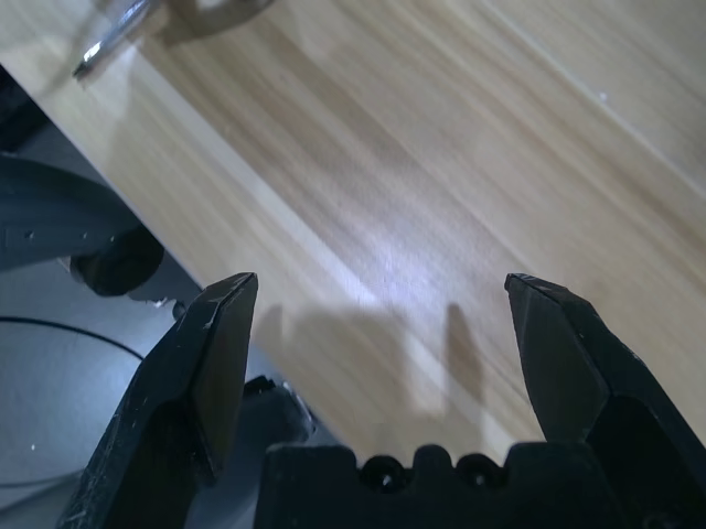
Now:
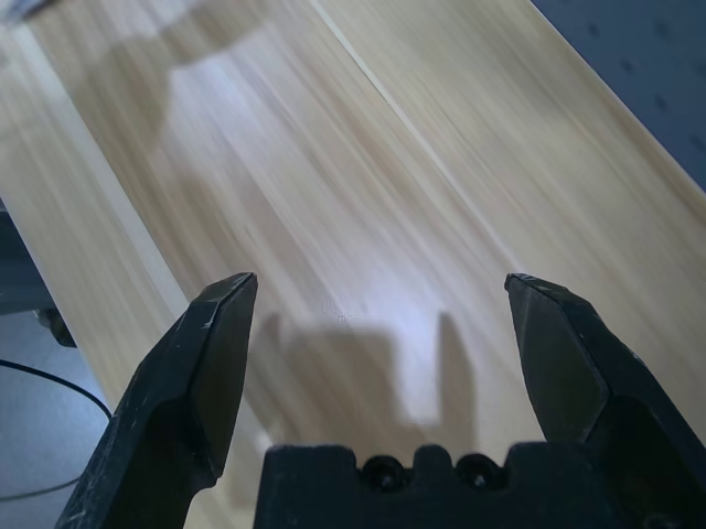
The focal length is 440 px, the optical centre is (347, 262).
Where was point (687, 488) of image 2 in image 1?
on the gripper
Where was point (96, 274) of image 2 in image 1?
[142, 147]
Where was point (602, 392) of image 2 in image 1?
on the gripper
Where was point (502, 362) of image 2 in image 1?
[558, 152]
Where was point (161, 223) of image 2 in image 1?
[195, 87]
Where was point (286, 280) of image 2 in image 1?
[332, 116]
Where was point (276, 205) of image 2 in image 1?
[307, 49]
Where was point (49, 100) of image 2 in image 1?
out of view
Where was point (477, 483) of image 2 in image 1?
on the gripper
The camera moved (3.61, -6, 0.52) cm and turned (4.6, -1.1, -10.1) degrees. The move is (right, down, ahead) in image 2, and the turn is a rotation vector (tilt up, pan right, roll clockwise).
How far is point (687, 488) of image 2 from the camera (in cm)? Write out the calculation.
In image 1: it moves with the camera, so can't triangulate
Depth ~ 6.4 cm
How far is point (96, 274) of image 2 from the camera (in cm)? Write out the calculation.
In image 1: (142, 147)
Lens distortion: small
With the camera's turn undone = (142, 147) rotated by (-4.6, 1.1, 10.1) degrees = (176, 152)
Disparity in y = 152 - 274 = -122 px
Pixels from centre = 152 - 262 = -110 px
Depth = (focal length * move down - pixels from centre * move ahead) / disparity = (440 * (-6) - (-110) * 0.52) / (-122) = (-2640 - (-57.2)) / (-122) = -2582.8 / (-122) = 21.2 cm
